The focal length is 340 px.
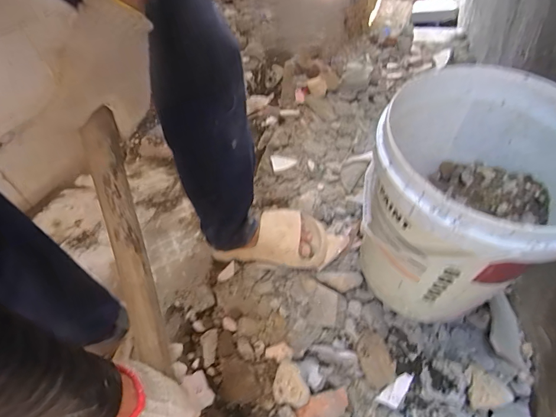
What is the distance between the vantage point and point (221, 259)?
79.8 cm

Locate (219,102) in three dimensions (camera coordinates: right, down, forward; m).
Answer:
(-0.083, -0.153, 0.502)

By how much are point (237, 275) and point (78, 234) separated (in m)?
0.497

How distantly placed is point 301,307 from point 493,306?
0.390 meters

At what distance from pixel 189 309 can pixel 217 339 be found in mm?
104

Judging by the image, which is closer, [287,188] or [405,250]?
[405,250]

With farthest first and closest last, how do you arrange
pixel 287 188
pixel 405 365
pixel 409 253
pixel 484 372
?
pixel 287 188 > pixel 405 365 > pixel 484 372 > pixel 409 253

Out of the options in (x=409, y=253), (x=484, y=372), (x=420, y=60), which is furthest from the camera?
(x=420, y=60)

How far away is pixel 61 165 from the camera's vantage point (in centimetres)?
102.8

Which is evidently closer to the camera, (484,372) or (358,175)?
(484,372)

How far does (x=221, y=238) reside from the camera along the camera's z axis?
0.750 m

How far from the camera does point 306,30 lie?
1.294 meters

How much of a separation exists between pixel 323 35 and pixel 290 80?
0.331m

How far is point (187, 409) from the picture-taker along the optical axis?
1.313ft

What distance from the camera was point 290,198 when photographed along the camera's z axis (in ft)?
2.790

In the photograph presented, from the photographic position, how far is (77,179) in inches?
43.36

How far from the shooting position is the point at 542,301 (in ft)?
1.807

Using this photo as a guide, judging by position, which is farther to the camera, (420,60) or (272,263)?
(420,60)

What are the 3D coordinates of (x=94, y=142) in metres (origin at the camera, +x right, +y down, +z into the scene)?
(-0.179, -0.065, 0.353)

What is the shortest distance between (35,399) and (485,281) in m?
0.527

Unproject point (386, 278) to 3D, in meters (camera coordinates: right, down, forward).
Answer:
(0.195, 0.126, 0.601)

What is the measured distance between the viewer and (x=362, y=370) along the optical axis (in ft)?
2.098

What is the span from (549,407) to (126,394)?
0.621 meters
